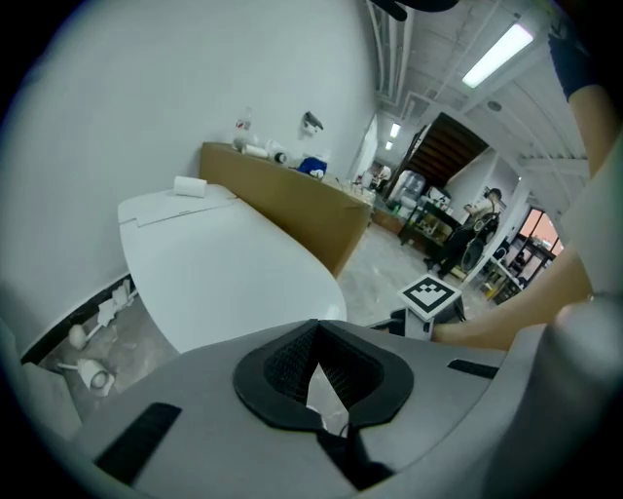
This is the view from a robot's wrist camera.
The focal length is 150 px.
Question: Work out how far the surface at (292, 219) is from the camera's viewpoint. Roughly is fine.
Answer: 49 cm

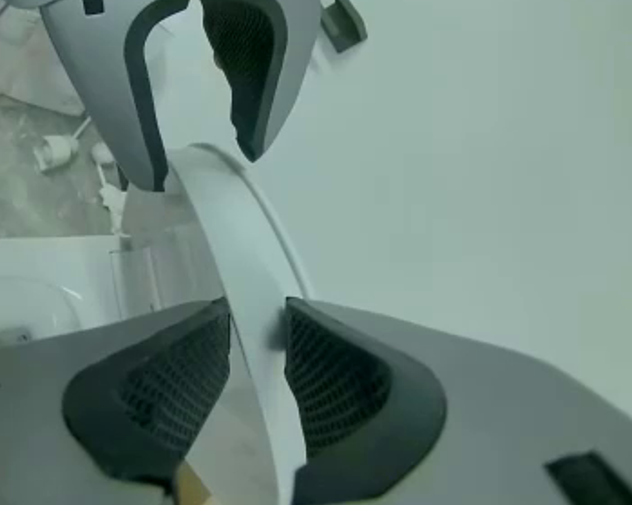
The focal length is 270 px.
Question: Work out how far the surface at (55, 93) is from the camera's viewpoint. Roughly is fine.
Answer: 61 cm

